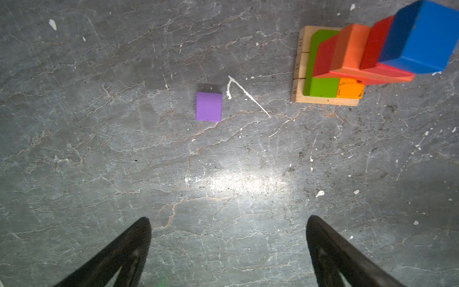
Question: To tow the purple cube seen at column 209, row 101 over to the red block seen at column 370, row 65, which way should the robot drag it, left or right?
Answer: right

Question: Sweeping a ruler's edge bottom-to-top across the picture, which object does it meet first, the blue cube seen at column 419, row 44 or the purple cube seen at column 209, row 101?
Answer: the purple cube

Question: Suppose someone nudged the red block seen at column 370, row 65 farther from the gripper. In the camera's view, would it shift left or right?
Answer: right

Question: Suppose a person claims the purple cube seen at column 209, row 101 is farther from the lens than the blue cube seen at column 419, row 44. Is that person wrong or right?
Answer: right

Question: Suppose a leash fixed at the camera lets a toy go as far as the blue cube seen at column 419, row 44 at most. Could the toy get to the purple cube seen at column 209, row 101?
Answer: no

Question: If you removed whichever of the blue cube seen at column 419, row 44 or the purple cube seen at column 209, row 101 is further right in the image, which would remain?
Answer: the purple cube

